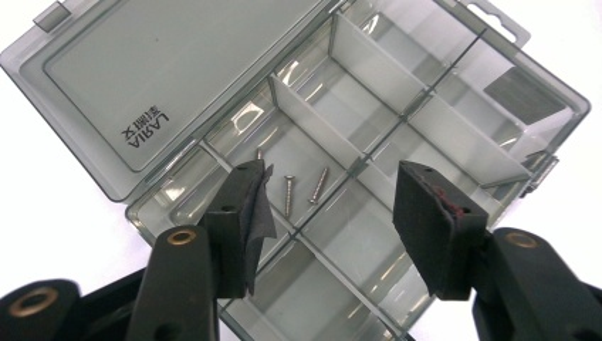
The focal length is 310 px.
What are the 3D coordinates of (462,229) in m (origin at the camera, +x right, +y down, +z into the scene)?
(0.037, 0.014, 0.071)

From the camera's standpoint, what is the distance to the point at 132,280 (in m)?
0.066

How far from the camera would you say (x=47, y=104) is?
0.631 ft

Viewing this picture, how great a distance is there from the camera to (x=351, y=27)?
0.160 m

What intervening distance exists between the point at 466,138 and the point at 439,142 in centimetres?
2.3

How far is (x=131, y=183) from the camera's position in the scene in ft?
0.540

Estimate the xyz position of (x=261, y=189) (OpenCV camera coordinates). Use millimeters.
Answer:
(-12, 6, 97)

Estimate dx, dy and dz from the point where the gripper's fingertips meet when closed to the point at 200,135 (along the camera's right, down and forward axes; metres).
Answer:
(-0.057, -0.024, 0.033)

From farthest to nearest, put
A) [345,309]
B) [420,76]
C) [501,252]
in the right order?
[420,76], [345,309], [501,252]

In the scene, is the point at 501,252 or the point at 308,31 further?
the point at 308,31

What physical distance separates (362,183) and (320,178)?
26mm

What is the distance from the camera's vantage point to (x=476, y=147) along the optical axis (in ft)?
0.522

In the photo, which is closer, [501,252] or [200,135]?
[501,252]

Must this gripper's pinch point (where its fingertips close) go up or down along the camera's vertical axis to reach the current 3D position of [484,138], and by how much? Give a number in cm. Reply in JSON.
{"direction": "up", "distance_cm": 2.3}

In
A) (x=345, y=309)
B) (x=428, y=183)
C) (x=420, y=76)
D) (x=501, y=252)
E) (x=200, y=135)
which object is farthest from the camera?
(x=420, y=76)

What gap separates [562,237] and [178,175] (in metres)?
0.232

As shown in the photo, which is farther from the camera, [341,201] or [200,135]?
[341,201]

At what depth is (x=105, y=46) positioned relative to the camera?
0.197 m

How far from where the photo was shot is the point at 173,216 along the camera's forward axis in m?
0.181

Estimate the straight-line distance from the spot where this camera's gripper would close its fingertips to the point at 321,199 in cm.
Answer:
7.0

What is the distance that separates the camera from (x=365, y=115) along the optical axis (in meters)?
0.193

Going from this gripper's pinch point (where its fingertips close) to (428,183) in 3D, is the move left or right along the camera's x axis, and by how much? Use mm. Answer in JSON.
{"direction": "right", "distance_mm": 26}

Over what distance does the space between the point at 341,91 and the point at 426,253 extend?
0.437ft

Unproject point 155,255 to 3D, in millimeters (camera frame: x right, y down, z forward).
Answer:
(-30, 17, 62)

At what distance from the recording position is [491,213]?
0.181 meters

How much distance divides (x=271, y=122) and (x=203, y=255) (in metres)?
0.137

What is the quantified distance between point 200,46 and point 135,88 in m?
0.049
